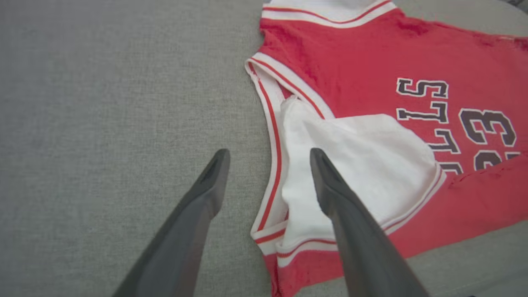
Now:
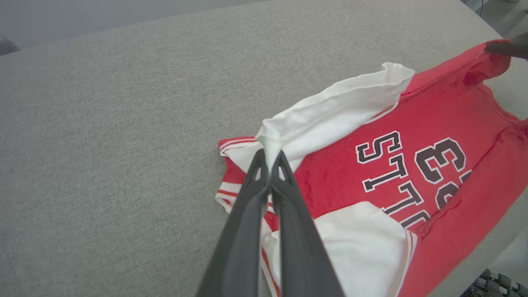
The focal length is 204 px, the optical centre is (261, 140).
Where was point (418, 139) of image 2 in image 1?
[467, 98]
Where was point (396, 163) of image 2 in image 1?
[437, 108]
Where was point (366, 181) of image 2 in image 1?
[401, 110]
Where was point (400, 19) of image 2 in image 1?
[470, 8]
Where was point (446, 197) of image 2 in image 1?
[485, 163]
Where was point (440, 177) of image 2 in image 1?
[483, 141]
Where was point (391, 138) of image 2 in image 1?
[438, 87]
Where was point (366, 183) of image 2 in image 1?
[401, 111]
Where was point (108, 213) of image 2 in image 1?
[141, 46]
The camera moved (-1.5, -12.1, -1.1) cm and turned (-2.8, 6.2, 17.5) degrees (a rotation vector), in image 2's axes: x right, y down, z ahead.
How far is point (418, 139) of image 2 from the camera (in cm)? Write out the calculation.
Same point in image 1: (467, 98)
Lens distortion: too large to triangulate
Depth by eye ≈ 25.0 cm
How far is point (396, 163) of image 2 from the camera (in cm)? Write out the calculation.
Same point in image 1: (437, 108)
Lens distortion: small
Corrected for the turn = (437, 108) rotated by (2.8, -6.2, -17.5) degrees = (387, 56)
Parallax in y = 56 - 163 = -107 px
Pixels from centre = 56 - 140 = -84 px
Depth = (focal length * move down - pixels from centre * move ahead) / parallax = (204 * (-12.1) - (-84) * (-1.1)) / (-107) = (-2468.4 - 92.4) / (-107) = -2560.8 / (-107) = 23.9 cm
